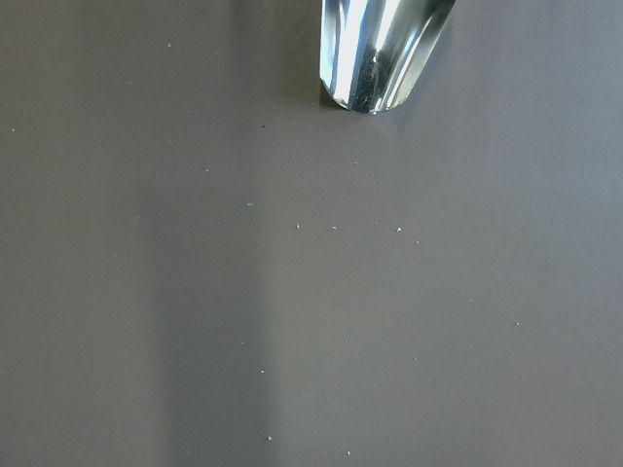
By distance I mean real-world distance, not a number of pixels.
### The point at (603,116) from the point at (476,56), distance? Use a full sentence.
The vector from the point at (603,116) to the point at (476,56) has a length of 110mm.

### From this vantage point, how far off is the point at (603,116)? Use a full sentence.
The estimated depth of the point at (603,116) from the camera is 352mm.

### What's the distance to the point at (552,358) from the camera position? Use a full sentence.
The camera is separated from the point at (552,358) by 364mm.

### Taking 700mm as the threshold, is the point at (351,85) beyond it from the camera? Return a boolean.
false

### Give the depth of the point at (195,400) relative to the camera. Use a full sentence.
The z-distance from the camera to the point at (195,400) is 372mm.

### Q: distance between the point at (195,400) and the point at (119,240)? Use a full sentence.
The actual distance between the point at (195,400) and the point at (119,240) is close to 145mm.

